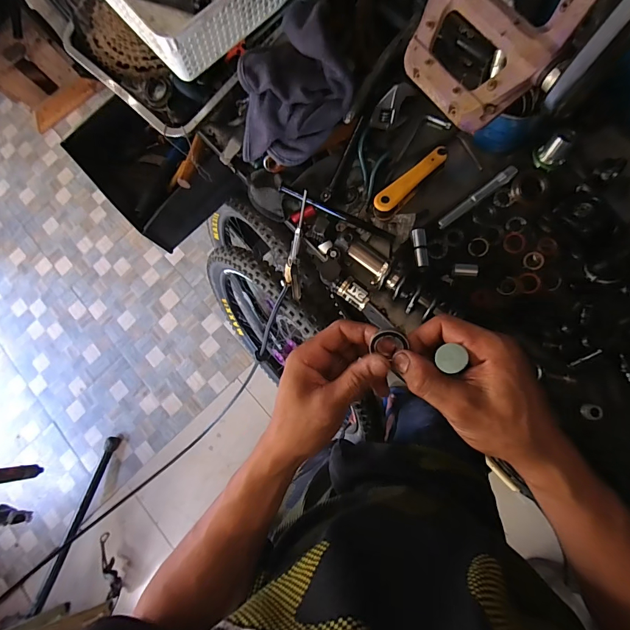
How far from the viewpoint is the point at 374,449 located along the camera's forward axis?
1.736 ft

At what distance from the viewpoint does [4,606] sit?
142.8 cm

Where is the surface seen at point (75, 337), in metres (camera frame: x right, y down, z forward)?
(-1.003, 0.093, 1.538)

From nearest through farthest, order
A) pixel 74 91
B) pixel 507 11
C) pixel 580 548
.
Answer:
pixel 507 11 < pixel 580 548 < pixel 74 91

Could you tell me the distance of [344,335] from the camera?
0.313 metres

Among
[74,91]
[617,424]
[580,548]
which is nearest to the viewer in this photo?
[580,548]

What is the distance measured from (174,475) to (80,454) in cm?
40.1

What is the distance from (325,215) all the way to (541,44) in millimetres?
348

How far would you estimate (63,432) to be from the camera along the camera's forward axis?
147.6 centimetres

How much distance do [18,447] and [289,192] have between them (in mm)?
1699

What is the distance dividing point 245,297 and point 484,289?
97.4cm

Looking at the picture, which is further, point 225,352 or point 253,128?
point 225,352

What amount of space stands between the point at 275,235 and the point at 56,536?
1578 mm

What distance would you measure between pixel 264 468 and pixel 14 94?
196.1cm

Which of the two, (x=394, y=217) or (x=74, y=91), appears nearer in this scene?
(x=394, y=217)

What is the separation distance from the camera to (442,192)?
1.775 ft

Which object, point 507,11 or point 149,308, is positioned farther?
point 149,308

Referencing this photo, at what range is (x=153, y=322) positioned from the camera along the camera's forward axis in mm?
1513

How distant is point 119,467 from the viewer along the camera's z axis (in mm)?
1436

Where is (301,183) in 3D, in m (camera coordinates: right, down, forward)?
(-0.021, -0.197, 0.549)

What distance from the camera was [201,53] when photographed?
47.1 centimetres

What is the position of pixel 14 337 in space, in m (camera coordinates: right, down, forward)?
(-1.265, 0.094, 1.546)

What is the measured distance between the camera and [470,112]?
0.245m
